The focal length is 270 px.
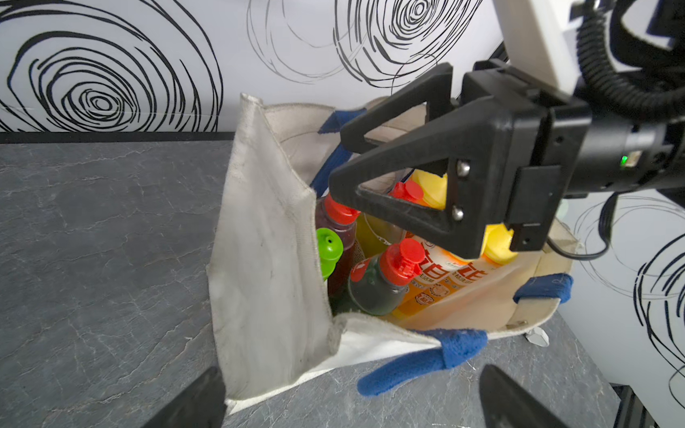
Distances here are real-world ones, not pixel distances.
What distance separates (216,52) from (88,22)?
13.0 centimetres

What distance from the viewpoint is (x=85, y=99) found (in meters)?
0.361

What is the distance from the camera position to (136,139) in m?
0.388

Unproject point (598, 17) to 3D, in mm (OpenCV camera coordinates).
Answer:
(97, -70, 102)

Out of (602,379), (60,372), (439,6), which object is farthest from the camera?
(602,379)

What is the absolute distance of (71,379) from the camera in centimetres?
23.9

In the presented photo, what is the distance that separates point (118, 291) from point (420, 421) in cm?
38.1

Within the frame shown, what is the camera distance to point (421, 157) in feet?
0.385

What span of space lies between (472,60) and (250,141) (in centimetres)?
67.5

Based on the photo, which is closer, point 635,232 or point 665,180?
point 665,180

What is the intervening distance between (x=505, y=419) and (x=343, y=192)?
0.104 metres

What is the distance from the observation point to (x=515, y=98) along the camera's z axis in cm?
10.9

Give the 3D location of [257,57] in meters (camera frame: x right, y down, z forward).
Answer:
(-0.129, -0.223, 0.424)

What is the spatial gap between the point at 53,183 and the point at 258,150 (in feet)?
1.014

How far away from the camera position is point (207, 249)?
1.135ft

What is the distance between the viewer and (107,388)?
0.803 feet

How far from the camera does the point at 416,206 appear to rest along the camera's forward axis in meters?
0.142

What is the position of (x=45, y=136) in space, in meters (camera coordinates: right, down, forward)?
(-0.366, -0.089, 0.349)

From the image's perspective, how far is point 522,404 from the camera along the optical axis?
0.070 meters

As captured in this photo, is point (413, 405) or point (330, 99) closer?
point (413, 405)

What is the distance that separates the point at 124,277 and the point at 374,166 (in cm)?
31.0

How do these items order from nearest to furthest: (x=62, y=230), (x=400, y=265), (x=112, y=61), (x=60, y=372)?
1. (x=400, y=265)
2. (x=60, y=372)
3. (x=62, y=230)
4. (x=112, y=61)
